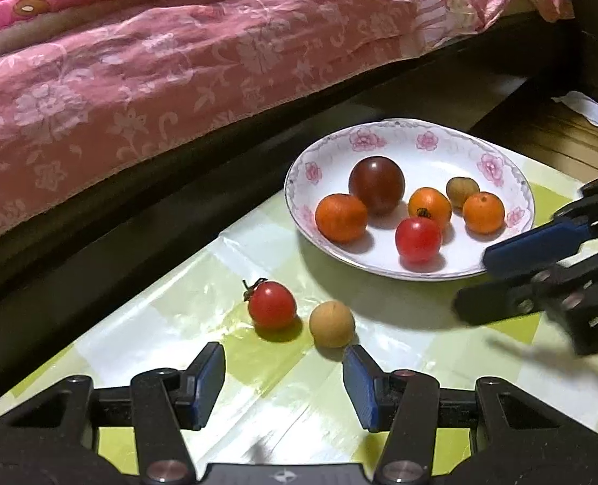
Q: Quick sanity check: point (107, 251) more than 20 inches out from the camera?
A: no
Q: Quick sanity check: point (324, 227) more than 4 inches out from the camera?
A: yes
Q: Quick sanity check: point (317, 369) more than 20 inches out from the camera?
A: no
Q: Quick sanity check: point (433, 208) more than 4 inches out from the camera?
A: yes
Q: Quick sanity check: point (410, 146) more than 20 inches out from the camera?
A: no
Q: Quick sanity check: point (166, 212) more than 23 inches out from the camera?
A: no
